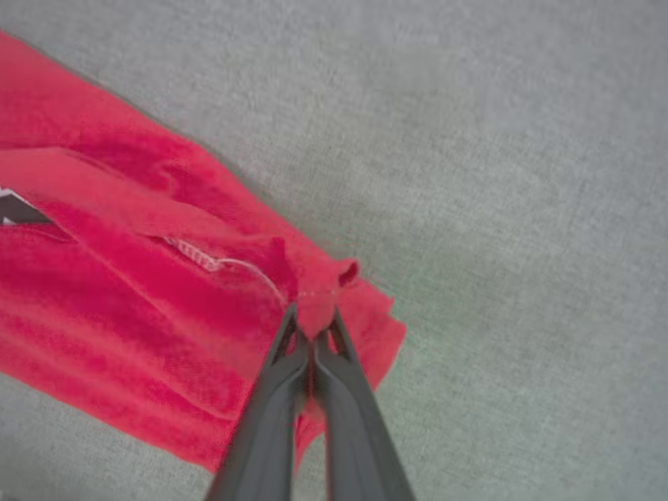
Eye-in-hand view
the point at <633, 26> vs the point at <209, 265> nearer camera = The point at <209, 265>.
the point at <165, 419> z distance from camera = 5.9 in.
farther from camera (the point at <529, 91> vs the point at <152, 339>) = The point at <529, 91>.
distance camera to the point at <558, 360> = 6.8 in.
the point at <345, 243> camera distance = 6.3 in.
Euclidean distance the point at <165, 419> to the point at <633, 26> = 12.3 in.
